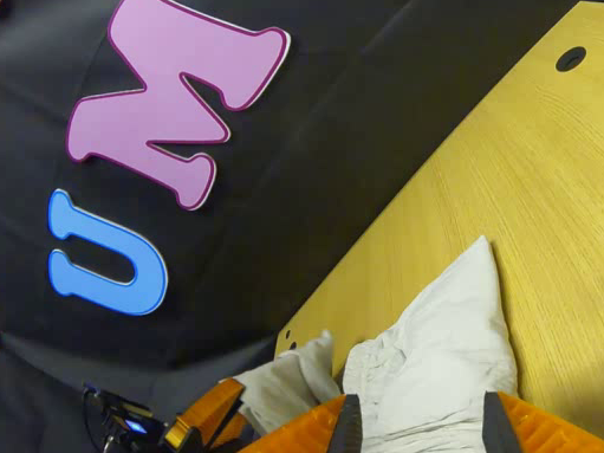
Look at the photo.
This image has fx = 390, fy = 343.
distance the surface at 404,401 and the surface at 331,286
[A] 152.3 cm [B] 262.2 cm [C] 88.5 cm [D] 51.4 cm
D
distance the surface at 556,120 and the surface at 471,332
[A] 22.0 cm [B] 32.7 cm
B
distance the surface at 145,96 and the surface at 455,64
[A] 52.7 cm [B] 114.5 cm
A
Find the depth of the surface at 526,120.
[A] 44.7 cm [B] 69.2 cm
A
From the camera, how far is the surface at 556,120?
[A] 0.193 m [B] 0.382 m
B
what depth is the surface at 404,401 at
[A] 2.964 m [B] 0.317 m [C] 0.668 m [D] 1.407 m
B
